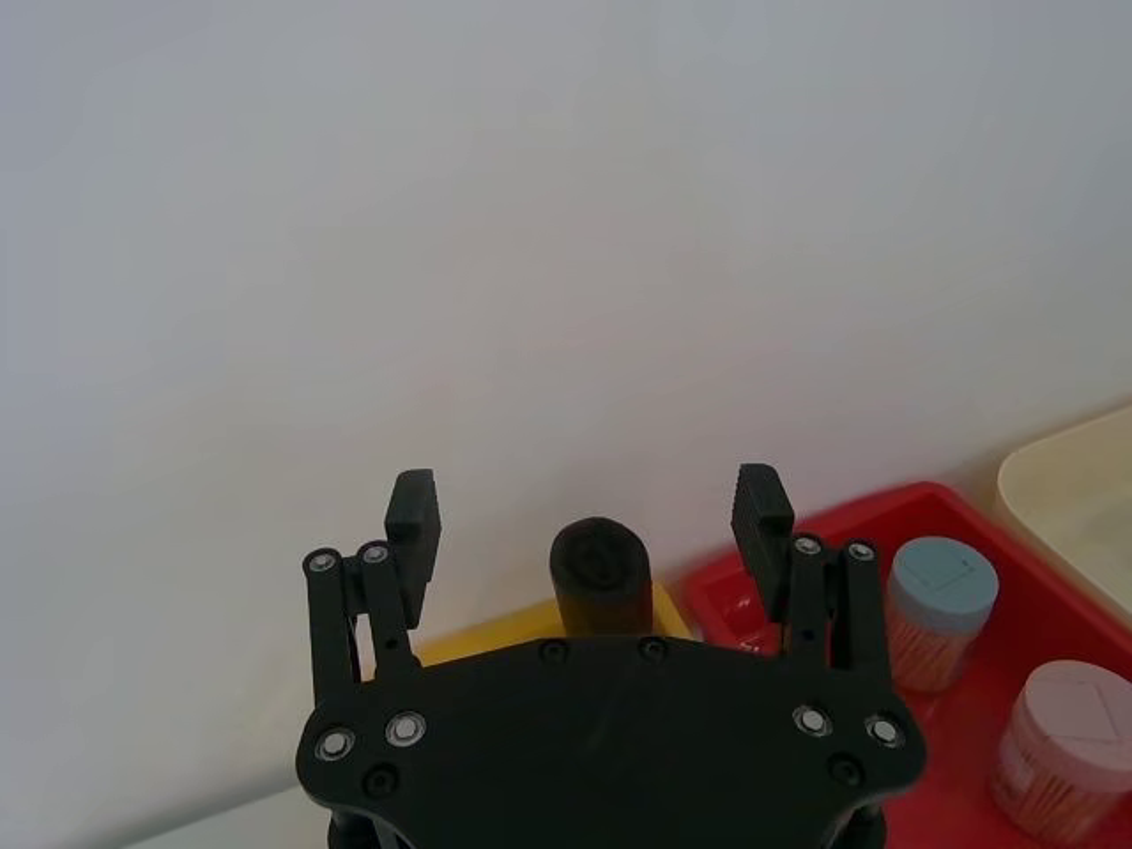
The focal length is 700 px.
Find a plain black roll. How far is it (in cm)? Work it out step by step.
Position in the image: (600, 565)
Edge pixels: (553, 580), (650, 574)
Span in pixels = √((650 - 553)² + (580 - 574)²) = 97 px
Actual span ≈ 4.1 cm
Distance = focal length · actual span / span in pixels = 700 · 4.1 / 97 = 29.6 cm
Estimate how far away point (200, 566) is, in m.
0.307
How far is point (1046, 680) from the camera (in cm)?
31.4
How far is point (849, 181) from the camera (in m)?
0.306
